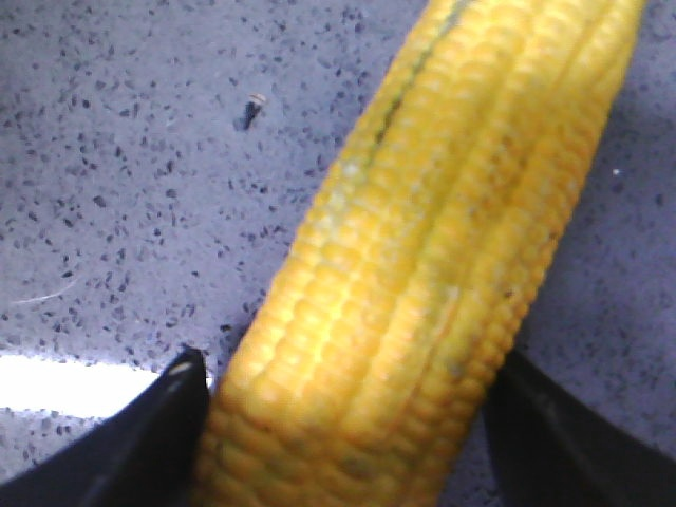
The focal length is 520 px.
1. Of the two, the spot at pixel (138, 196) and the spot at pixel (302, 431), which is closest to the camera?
Closer: the spot at pixel (302, 431)
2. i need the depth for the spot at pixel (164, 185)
0.142 meters, roughly.
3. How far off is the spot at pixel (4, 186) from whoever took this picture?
The spot at pixel (4, 186) sits about 0.142 meters away.
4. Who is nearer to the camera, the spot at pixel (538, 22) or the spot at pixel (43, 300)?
The spot at pixel (538, 22) is closest.
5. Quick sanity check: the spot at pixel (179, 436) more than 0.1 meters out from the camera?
nope
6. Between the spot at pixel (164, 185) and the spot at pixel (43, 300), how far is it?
0.044 meters or so.
